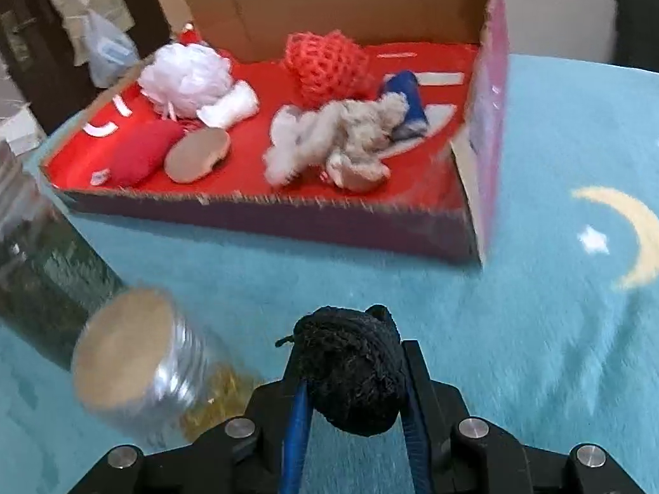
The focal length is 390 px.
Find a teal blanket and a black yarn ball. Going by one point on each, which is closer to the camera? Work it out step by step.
Teal blanket: pixel (643, 308), depth ≈ 13.1 cm
Black yarn ball: pixel (350, 359), depth ≈ 9.2 cm
Depths: 9.2 < 13.1
Closer: black yarn ball
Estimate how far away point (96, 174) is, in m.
0.299
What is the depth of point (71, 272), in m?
0.129
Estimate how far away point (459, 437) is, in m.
0.073
